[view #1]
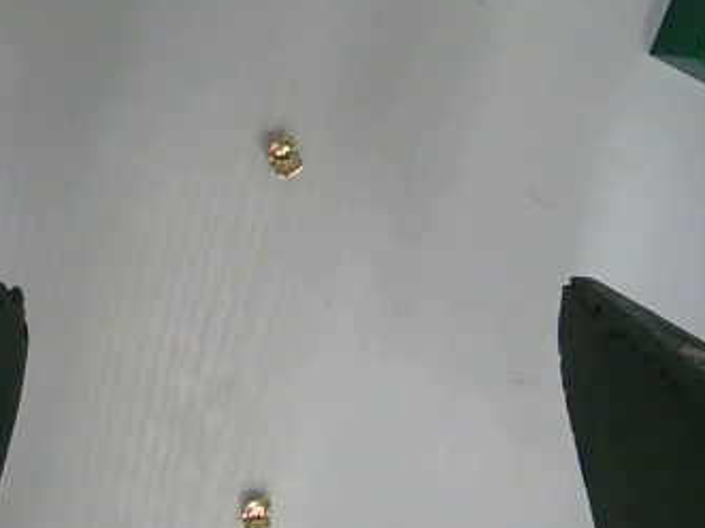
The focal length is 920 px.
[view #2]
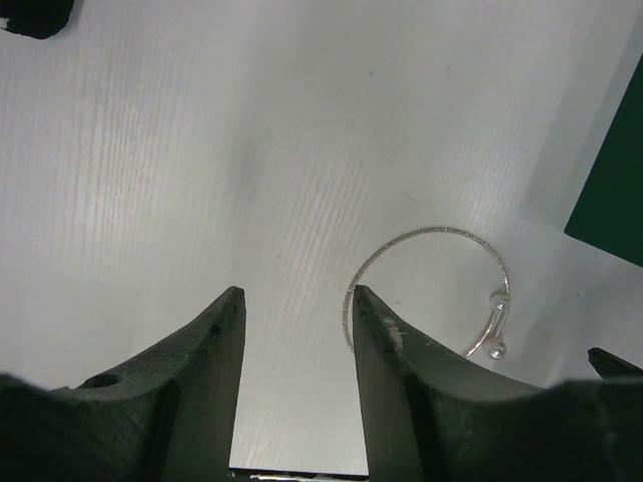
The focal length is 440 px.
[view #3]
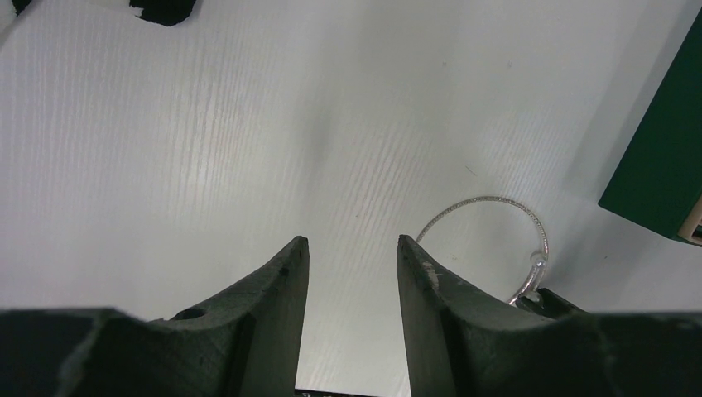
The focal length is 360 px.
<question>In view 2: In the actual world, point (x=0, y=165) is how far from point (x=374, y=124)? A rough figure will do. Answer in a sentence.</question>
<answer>The distance separating point (x=0, y=165) and point (x=374, y=124) is roughly 188 mm.</answer>
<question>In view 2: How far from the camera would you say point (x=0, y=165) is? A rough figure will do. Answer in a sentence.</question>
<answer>The z-distance from the camera to point (x=0, y=165) is 201 mm.</answer>
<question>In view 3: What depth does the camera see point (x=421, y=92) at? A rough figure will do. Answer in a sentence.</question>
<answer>From the lens, point (x=421, y=92) is about 221 mm away.</answer>
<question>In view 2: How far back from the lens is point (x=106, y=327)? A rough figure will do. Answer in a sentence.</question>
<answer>The range from the camera to point (x=106, y=327) is 241 mm.</answer>
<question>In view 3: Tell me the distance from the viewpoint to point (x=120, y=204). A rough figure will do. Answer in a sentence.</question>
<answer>Along the camera's viewing axis, point (x=120, y=204) is 216 mm out.</answer>
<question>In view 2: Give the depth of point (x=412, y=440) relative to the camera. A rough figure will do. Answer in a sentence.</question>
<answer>From the lens, point (x=412, y=440) is about 67 mm away.</answer>
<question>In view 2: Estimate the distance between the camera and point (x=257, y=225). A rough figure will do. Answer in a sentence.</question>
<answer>From where the picture was taken, point (x=257, y=225) is about 241 mm away.</answer>
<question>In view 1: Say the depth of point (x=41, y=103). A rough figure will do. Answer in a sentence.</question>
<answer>Looking through the camera, point (x=41, y=103) is about 254 mm away.</answer>
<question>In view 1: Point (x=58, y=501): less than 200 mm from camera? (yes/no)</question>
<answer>No</answer>
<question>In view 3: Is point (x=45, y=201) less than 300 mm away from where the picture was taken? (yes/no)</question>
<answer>Yes</answer>
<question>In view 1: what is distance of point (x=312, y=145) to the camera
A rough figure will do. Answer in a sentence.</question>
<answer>Point (x=312, y=145) has a depth from the camera of 290 mm.</answer>
